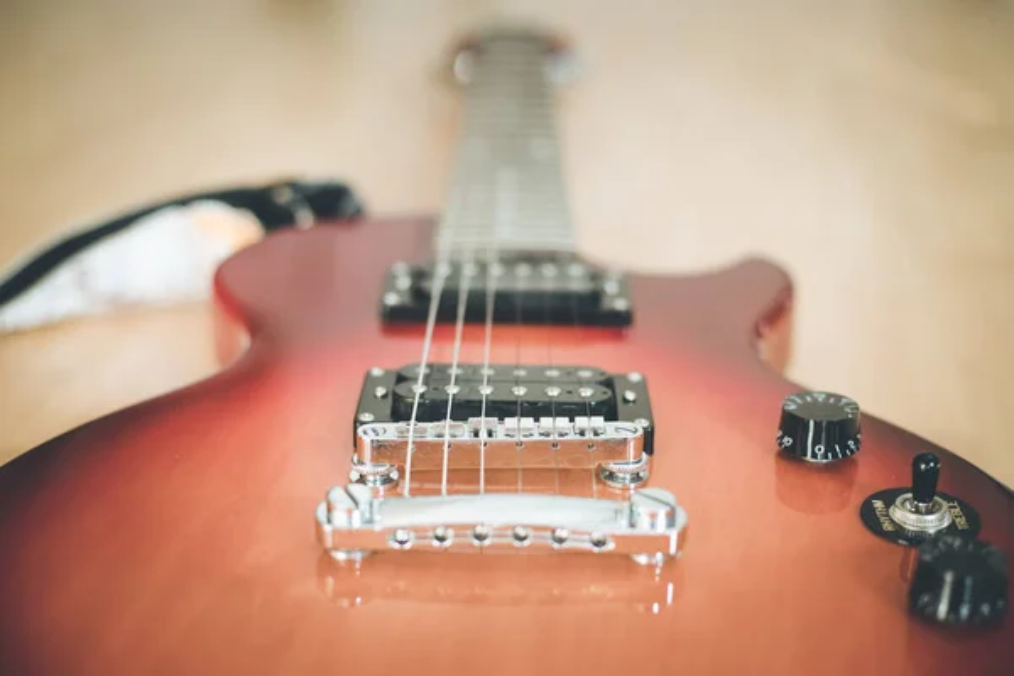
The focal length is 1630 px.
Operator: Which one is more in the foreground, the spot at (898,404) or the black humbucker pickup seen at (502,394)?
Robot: Depth-wise, of the spot at (898,404) and the black humbucker pickup seen at (502,394), the nearer is the black humbucker pickup seen at (502,394).
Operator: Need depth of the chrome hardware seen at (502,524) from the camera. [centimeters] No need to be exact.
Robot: The estimated depth of the chrome hardware seen at (502,524) from the camera is 45 centimeters.
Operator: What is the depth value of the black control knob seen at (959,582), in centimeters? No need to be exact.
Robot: The z-distance from the camera to the black control knob seen at (959,582) is 42 centimeters.
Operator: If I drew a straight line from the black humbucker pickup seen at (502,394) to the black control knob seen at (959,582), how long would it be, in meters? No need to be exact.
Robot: From the black humbucker pickup seen at (502,394) to the black control knob seen at (959,582) it is 0.15 meters.
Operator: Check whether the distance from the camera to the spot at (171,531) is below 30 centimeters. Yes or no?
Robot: No.
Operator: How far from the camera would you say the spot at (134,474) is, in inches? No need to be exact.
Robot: The camera sees the spot at (134,474) at a depth of 19 inches.
